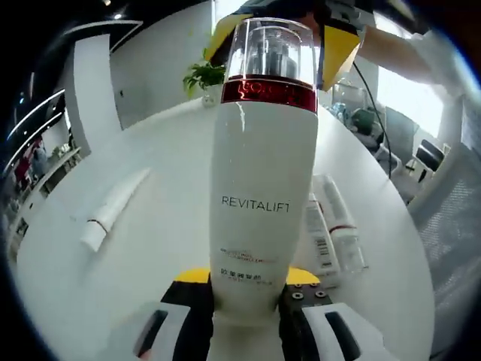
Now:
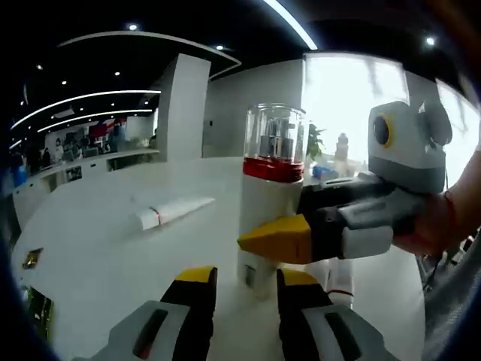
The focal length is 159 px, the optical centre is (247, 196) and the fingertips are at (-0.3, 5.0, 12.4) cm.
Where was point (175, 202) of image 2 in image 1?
[112, 197]
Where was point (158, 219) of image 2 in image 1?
[103, 229]
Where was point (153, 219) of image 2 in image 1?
[99, 233]
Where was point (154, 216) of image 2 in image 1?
[98, 228]
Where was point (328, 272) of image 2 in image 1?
[320, 208]
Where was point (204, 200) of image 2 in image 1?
[139, 176]
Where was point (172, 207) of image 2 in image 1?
[111, 204]
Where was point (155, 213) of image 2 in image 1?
[97, 224]
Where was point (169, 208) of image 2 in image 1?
[108, 208]
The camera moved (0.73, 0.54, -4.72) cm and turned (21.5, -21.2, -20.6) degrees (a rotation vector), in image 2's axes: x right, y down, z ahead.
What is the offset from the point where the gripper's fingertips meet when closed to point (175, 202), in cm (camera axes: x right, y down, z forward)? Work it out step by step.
In image 1: (112, 197)
Lens distortion: too large to triangulate
Depth ≈ 28.5 cm
Right of the camera ≈ -14.0 cm
Down from the camera ≈ 1.3 cm
From the fingertips = (right, down, depth) − fingertips = (-14.0, 1.3, 28.5) − (-0.3, 5.0, 12.4) = (-13.7, -3.7, 16.1) cm
Would closing now pinch that exact spot? no
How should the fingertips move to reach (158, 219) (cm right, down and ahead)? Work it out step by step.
In image 1: (103, 229)
Lens distortion: too large to triangulate
Depth ≈ 22.7 cm
Right of the camera ≈ -14.5 cm
Down from the camera ≈ 3.9 cm
From the fingertips = (right, down, depth) − fingertips = (-14.5, 3.9, 22.7) − (-0.3, 5.0, 12.4) = (-14.2, -1.1, 10.3) cm
Would closing now pinch that exact spot? no
